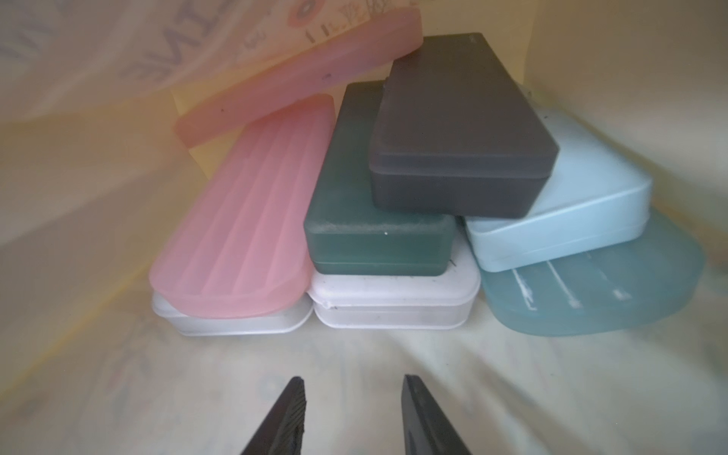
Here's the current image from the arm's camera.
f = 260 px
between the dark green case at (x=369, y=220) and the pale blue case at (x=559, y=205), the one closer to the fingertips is the dark green case.
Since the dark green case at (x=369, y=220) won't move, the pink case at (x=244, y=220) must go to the right in the image to meet it.
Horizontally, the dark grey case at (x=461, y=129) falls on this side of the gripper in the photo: right
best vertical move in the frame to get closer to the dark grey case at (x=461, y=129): up
